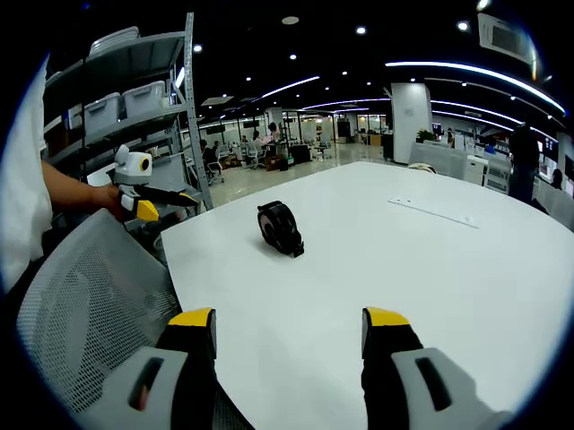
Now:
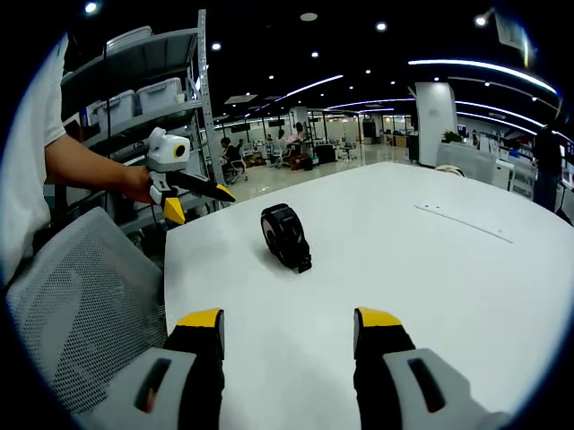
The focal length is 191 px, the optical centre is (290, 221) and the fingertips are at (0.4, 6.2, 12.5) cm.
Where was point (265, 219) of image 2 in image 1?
[263, 214]
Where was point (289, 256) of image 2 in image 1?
[285, 244]
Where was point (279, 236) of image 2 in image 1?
[277, 228]
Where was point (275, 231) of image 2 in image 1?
[273, 224]
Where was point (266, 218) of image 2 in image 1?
[265, 213]
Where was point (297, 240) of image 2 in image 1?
[291, 230]
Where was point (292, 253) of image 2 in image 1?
[288, 241]
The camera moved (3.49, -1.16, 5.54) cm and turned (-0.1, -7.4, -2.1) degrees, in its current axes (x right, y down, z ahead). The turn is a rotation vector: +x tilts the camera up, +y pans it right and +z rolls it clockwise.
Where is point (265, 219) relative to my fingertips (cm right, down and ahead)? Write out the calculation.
In image 1: (263, 214)
Lens distortion: small
Corrected for the turn = (263, 214) rotated by (0.1, 7.4, 2.1) degrees = (288, 213)
Parallax in x = 288 - 265 = 23 px
Pixels from centre = 288 - 290 = -2 px
Depth = (focal length * move right - pixels from centre * move ahead) / parallax = (191 * 3.49 - (-2) * 5.54) / 23 = (666.59 - (-11.08)) / 23 = 677.67 / 23 = 29.5 cm
Right of the camera = (x - centre x) * depth / focal length = (265 - 290) * 29.5 / 191 = -3.9 cm
Down from the camera = (y - centre y) * depth / focal length = (219 - 221) * 29.5 / 191 = -0.3 cm
Offset = (right, down, depth) - fingertips = (-3.9, -0.3, 29.5) - (0.4, 6.2, 12.5) = (-4.3, -6.5, 17.0) cm
Between the fingers? no
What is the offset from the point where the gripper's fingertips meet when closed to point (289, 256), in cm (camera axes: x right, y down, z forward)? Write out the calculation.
In image 1: (285, 244)
Lens distortion: small
Corrected for the turn = (285, 244) rotated by (0.1, 7.4, 2.1) degrees = (309, 244)
Parallax in x = 309 - 289 = 20 px
Pixels from centre = 309 - 290 = 19 px
Depth = (focal length * move right - pixels from centre * move ahead) / parallax = (191 * 3.49 - 19 * 5.54) / 20 = (666.59 - 105.26) / 20 = 561.33 / 20 = 28.1 cm
Right of the camera = (x - centre x) * depth / focal length = (289 - 290) * 28.1 / 191 = -0.1 cm
Down from the camera = (y - centre y) * depth / focal length = (256 - 221) * 28.1 / 191 = 5.1 cm
Offset = (right, down, depth) - fingertips = (-0.1, 5.1, 28.1) - (0.4, 6.2, 12.5) = (-0.5, -1.1, 15.6) cm
Between the fingers? no
